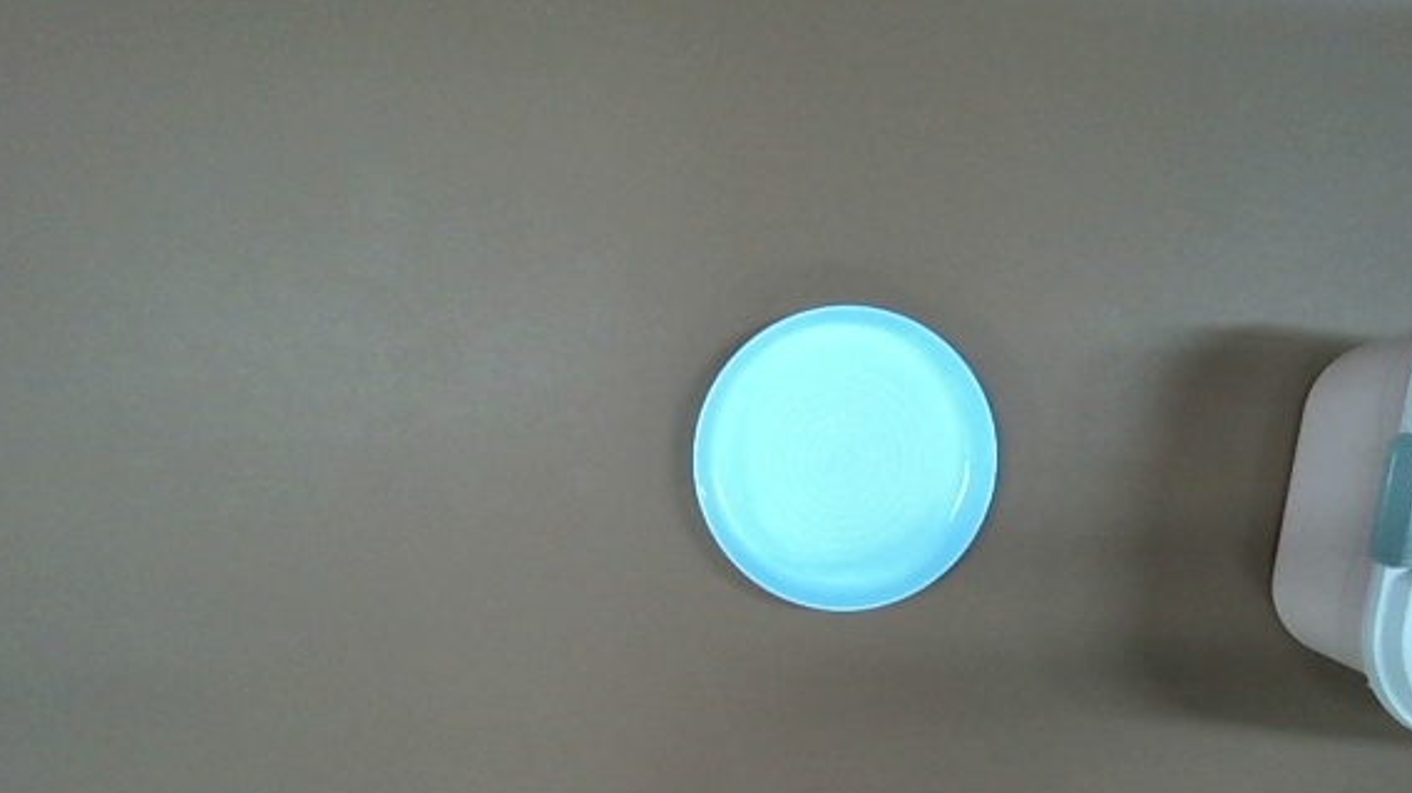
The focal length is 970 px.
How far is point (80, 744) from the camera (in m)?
0.611
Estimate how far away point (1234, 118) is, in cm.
58.9
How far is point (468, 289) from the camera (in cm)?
58.8
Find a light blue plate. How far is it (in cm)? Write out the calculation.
Pixel: (848, 456)
Opposite edges: (845, 307), (845, 610)
Size in pixels = 610 - 307 = 303 px
True size: about 18.6 cm
Distance = focal length * true size / size in pixels = 970 * 18.6 / 303 = 59.5 cm
